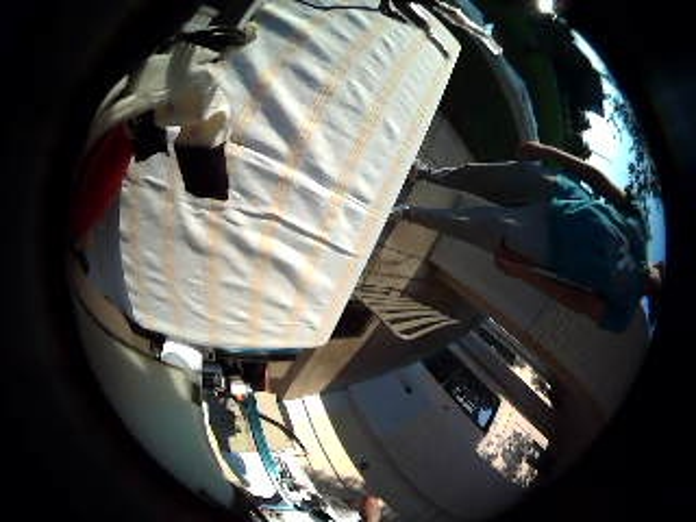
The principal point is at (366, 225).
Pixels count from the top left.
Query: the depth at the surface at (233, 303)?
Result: It's roughly 18.1 cm from the lens.
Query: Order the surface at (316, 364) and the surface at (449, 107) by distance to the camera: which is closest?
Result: the surface at (449, 107)
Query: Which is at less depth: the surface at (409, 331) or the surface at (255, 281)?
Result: The surface at (255, 281) is closest.
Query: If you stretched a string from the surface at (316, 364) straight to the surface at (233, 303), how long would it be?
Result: Looks like 205.5 cm.
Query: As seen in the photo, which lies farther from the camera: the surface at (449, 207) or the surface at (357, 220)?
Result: The surface at (449, 207) is more distant.
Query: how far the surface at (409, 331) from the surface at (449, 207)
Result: About 145.3 cm, straight-line.
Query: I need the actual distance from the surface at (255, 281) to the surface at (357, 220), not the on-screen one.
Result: Roughly 16.1 cm in a straight line.
